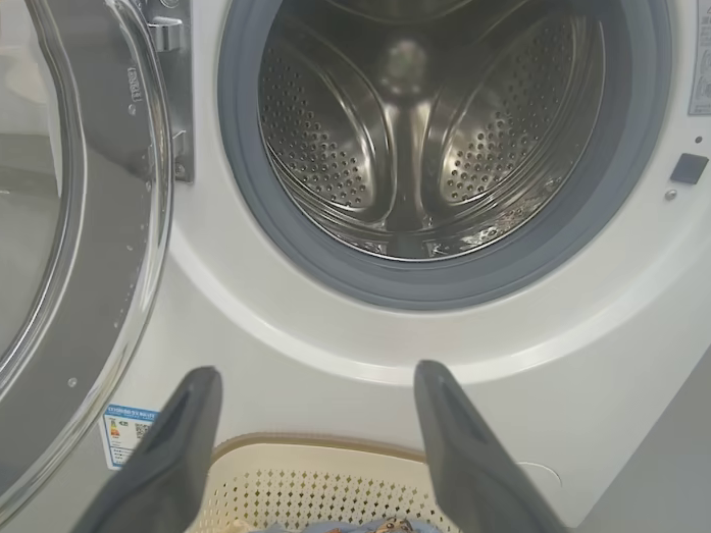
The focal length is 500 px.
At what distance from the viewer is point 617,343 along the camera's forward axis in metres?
0.455

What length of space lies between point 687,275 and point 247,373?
388 mm

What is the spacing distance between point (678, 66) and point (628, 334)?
0.219 m

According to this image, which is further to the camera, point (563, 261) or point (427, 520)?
point (427, 520)

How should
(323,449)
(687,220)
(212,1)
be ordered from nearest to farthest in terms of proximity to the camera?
(212,1), (687,220), (323,449)

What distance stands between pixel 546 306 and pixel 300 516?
0.342 m

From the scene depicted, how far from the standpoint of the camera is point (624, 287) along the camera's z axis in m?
0.442

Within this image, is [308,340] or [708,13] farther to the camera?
[308,340]

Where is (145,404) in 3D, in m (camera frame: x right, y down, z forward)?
(-0.212, 0.140, 0.493)

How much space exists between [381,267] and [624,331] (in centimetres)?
21.9

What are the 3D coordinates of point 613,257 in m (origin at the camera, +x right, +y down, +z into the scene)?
(0.215, -0.007, 0.432)

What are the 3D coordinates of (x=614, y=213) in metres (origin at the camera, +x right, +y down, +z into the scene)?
(0.205, -0.041, 0.412)

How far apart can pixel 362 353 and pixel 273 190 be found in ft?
0.588

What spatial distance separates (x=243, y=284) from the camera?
443mm

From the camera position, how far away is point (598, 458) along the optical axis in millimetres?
533

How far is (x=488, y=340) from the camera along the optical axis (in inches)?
18.77

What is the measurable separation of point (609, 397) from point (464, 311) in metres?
0.169

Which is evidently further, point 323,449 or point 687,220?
point 323,449

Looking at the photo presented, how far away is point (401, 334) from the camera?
0.476 meters

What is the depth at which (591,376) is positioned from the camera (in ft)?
1.560

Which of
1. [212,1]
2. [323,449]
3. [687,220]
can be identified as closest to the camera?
[212,1]

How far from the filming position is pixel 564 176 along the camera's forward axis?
16.52 inches

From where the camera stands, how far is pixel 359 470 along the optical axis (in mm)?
522
